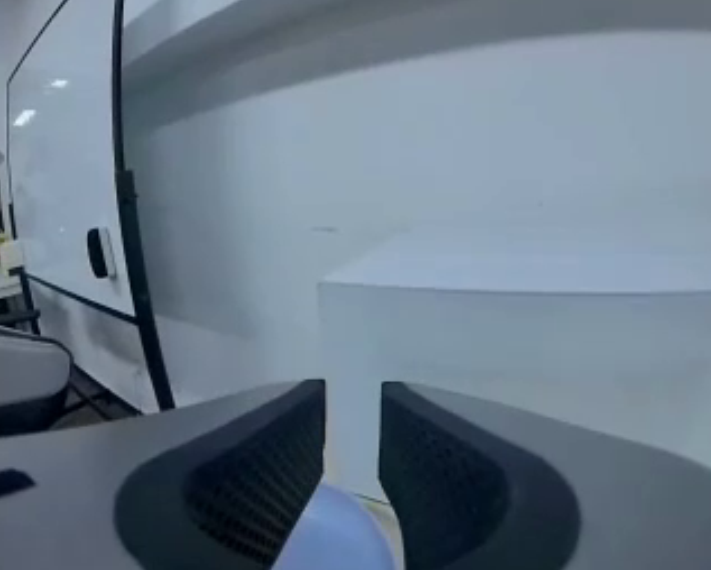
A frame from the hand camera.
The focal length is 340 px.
By my estimate, the surface at (x=142, y=171) is 1019 mm from the camera.
Of the surface at (x=631, y=7) and the surface at (x=102, y=301), the one farther from the camera is the surface at (x=102, y=301).
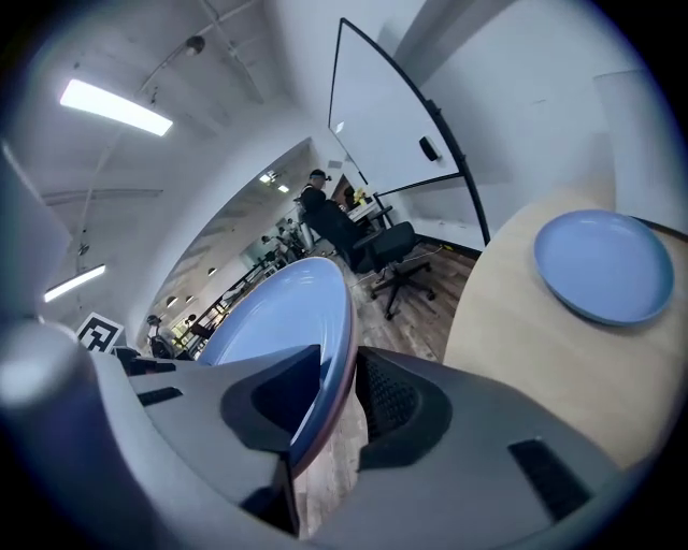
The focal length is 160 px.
By my estimate, the surface at (x=377, y=218) is 1447 mm from the camera.
Of the surface at (x=345, y=364) and the surface at (x=329, y=157), the one farther from the camera is the surface at (x=329, y=157).
